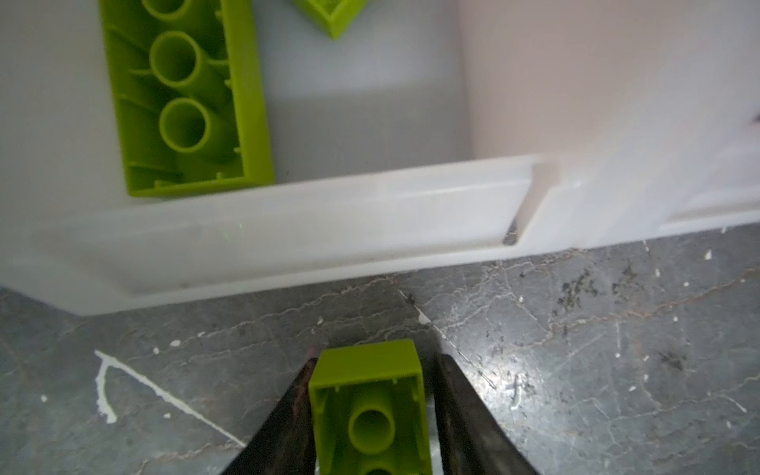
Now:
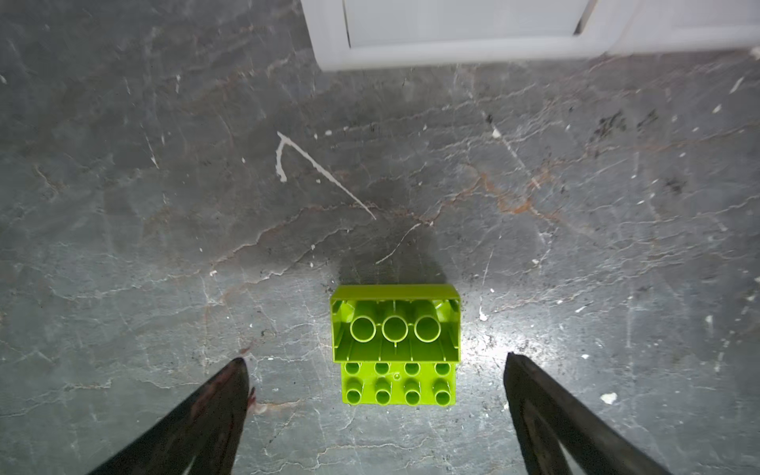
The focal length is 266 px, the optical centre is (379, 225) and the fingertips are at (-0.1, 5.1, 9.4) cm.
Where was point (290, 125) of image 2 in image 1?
[114, 339]
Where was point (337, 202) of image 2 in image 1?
[199, 444]
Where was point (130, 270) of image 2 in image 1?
out of view
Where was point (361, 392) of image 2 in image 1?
out of view
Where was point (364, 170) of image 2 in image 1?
[237, 392]
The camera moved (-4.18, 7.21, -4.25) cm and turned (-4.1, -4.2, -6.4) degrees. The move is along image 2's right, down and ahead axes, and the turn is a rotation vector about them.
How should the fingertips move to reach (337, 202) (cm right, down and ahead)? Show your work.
Same point in image 1: (199, 444)
Lens distortion: small
With the camera's turn undone = (199, 444) rotated by (4.1, 4.2, 6.4) degrees = (214, 387)
Shift in y = 387 - 202 = 185 px
Pixels from centre = 387 - 225 = 162 px
Depth = (focal length * move down - pixels from centre * move ahead) / shift = (266 * 7.21 - 162 * (-4.25)) / 185 = (1917.86 - (-688.5)) / 185 = 2606.36 / 185 = 14.1 cm
Right of the camera = (x - centre x) * depth / focal length = (337 - 379) * 14.1 / 266 = -2.2 cm
Down from the camera = (y - centre y) * depth / focal length = (202 - 225) * 14.1 / 266 = -1.2 cm
From the fingertips = (right, down, depth) - fingertips = (-2.2, -1.2, 14.1) - (-0.1, 5.1, 9.4) = (-2.1, -6.3, 4.7) cm
Between the fingers? no
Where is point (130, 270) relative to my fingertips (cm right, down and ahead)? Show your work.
Same point in image 1: out of view, so can't triangulate
Estimated depth ~ 16.1 cm
Right of the camera ~ -15.1 cm
Down from the camera ~ 2.5 cm
From the fingertips = (right, down, depth) - fingertips = (-15.1, 2.5, 16.1) - (-0.1, 5.1, 9.4) = (-15.0, -2.6, 6.7) cm
Between the fingers? no
